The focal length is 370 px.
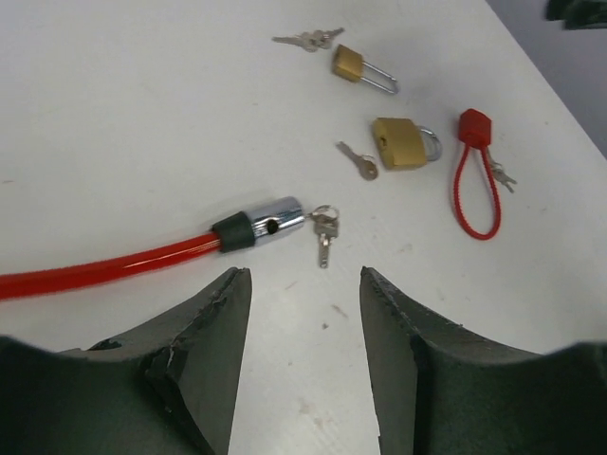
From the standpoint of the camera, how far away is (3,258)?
0.634 ft

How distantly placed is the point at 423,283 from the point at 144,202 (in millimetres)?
219

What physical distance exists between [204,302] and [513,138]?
1.465 ft

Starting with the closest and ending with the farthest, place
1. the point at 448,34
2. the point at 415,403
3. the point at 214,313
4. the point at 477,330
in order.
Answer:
the point at 415,403, the point at 214,313, the point at 477,330, the point at 448,34

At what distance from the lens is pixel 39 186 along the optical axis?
212 millimetres

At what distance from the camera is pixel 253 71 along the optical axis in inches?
12.05

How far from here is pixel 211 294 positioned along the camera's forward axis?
0.110m

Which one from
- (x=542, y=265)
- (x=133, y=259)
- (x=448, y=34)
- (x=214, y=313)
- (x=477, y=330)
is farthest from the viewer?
(x=448, y=34)

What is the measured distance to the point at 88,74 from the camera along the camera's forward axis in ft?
0.809

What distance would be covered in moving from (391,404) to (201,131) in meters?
0.229

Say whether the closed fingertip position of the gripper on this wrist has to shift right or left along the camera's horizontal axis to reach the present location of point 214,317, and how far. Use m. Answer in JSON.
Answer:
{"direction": "left", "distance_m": 0.023}

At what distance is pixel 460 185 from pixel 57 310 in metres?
0.343

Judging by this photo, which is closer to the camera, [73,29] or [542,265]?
[73,29]

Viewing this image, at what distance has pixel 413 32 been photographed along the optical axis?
42.1 centimetres

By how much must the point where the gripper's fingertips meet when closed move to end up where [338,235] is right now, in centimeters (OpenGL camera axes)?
(2.6, 1.5, -13.6)

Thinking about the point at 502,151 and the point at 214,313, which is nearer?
the point at 214,313

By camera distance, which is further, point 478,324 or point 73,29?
point 478,324

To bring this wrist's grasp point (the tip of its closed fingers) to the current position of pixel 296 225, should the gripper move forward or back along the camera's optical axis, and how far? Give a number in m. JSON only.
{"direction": "forward", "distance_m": 0.104}

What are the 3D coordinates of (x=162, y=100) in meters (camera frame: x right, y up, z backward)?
(-0.100, 0.093, -0.262)

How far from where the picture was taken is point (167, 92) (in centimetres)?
26.6

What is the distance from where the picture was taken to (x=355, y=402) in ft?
0.806

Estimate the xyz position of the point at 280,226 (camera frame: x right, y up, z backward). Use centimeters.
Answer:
(-1.5, 0.3, -24.4)

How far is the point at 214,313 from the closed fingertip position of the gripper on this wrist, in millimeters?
58

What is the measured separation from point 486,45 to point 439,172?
248mm

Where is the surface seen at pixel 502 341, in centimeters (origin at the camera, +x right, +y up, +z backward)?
(17.1, -9.5, -31.8)

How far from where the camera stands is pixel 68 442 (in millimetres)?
45

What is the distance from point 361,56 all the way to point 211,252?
24.1 centimetres
